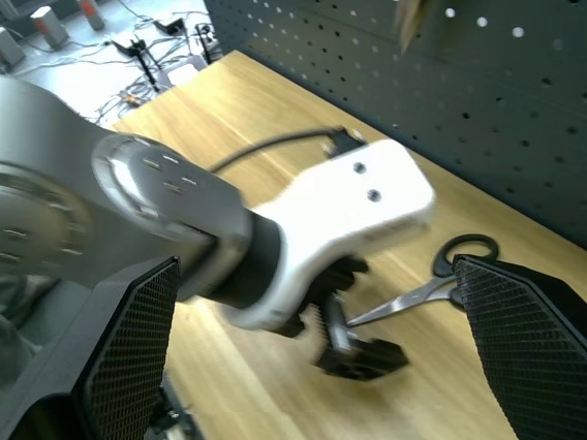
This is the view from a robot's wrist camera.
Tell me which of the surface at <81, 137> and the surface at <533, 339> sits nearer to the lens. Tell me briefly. The surface at <533, 339> is the nearer one.
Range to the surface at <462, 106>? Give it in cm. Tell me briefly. I'd estimate 30.7 centimeters.
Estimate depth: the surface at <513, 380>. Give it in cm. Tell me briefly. About 8.2 centimeters from the camera.
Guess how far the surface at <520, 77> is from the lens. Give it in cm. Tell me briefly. The depth is 25.6 centimeters.
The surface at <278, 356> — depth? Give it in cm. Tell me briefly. 29.2 centimeters from the camera.
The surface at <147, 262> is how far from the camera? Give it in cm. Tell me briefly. The camera is 9.3 centimeters from the surface at <147, 262>.
